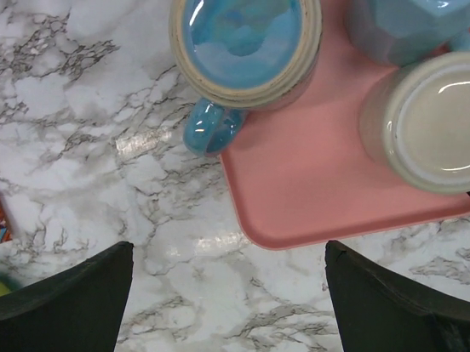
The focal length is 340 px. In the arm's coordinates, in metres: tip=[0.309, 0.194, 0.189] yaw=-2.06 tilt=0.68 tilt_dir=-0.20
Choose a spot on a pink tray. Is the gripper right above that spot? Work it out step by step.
Pink tray: pixel (307, 191)
Going straight down, the gripper lands at: (277, 187)
Error right in the image: about 0.028 m
Error up in the image: about -0.003 m
Image right, in the arm's axes = (cos(yaw), sin(yaw)) = (cos(-2.06), sin(-2.06)) = (-0.470, -0.883)
Image up, in the arm's axes = (-sin(yaw), cos(yaw)) = (0.883, -0.470)
Move = error right * image right + error up * image up = 0.028 * (-0.470, -0.883) + (-0.003) * (0.883, -0.470) = (-0.016, -0.023) m
Target = tip + move = (0.309, 0.194) + (-0.016, -0.023) = (0.293, 0.171) m
Distance to move = sqrt((-0.016)^2 + (-0.023)^2) = 0.028 m
Lined up (within 0.02 m)? 0.028 >= 0.02, so no
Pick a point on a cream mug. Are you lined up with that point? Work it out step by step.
Cream mug: pixel (448, 123)
Going straight down, the gripper lands at: (277, 187)
Error right in the image: about 0.110 m
Error up in the image: about 0.054 m
Image right, in the arm's axes = (cos(yaw), sin(yaw)) = (cos(-2.06), sin(-2.06)) = (-0.470, -0.883)
Image up, in the arm's axes = (-sin(yaw), cos(yaw)) = (0.883, -0.470)
Move = error right * image right + error up * image up = 0.110 * (-0.470, -0.883) + 0.054 * (0.883, -0.470) = (-0.004, -0.123) m
Target = tip + move = (0.309, 0.194) + (-0.004, -0.123) = (0.305, 0.071) m
Distance to move = sqrt((-0.004)^2 + (-0.123)^2) = 0.123 m
Lined up (within 0.02 m)? 0.123 >= 0.02, so no
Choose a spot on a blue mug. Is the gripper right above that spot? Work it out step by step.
Blue mug: pixel (243, 38)
Going straight down, the gripper lands at: (277, 187)
Error right in the image: about -0.002 m
Error up in the image: about 0.100 m
Image right, in the arm's axes = (cos(yaw), sin(yaw)) = (cos(-2.06), sin(-2.06)) = (-0.470, -0.883)
Image up, in the arm's axes = (-sin(yaw), cos(yaw)) = (0.883, -0.470)
Move = error right * image right + error up * image up = -0.002 * (-0.470, -0.883) + 0.100 * (0.883, -0.470) = (0.089, -0.045) m
Target = tip + move = (0.309, 0.194) + (0.089, -0.045) = (0.398, 0.149) m
Distance to move = sqrt(0.089^2 + (-0.045)^2) = 0.100 m
Lined up (within 0.02 m)? 0.100 >= 0.02, so no
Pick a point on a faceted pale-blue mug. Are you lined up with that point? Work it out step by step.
Faceted pale-blue mug: pixel (409, 25)
Going straight down, the gripper lands at: (277, 187)
Error right in the image: about 0.083 m
Error up in the image: about 0.105 m
Image right, in the arm's axes = (cos(yaw), sin(yaw)) = (cos(-2.06), sin(-2.06)) = (-0.470, -0.883)
Image up, in the arm's axes = (-sin(yaw), cos(yaw)) = (0.883, -0.470)
Move = error right * image right + error up * image up = 0.083 * (-0.470, -0.883) + 0.105 * (0.883, -0.470) = (0.054, -0.123) m
Target = tip + move = (0.309, 0.194) + (0.054, -0.123) = (0.363, 0.071) m
Distance to move = sqrt(0.054^2 + (-0.123)^2) = 0.134 m
Lined up (within 0.02 m)? 0.134 >= 0.02, so no
